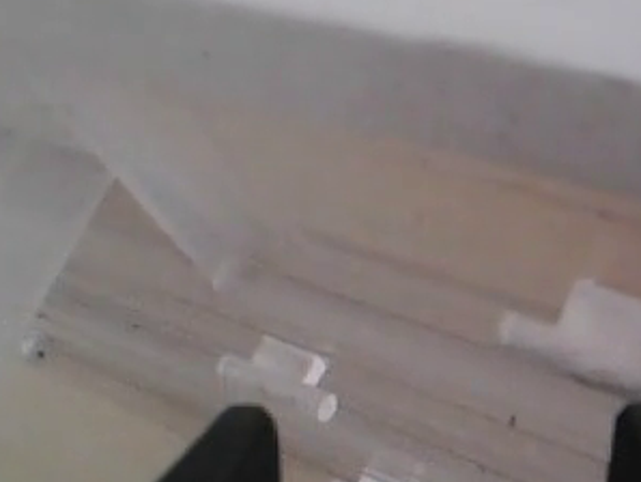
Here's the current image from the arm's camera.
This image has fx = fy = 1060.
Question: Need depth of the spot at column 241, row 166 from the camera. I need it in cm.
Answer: 16.8

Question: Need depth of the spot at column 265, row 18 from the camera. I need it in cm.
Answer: 10.0

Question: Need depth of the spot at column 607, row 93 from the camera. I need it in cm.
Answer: 8.0

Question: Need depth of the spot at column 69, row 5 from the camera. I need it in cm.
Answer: 11.9

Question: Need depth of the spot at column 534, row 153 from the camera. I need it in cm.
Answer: 9.0

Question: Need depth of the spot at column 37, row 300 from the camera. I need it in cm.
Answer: 37.4

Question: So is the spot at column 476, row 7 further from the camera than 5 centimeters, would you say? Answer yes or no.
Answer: Yes.

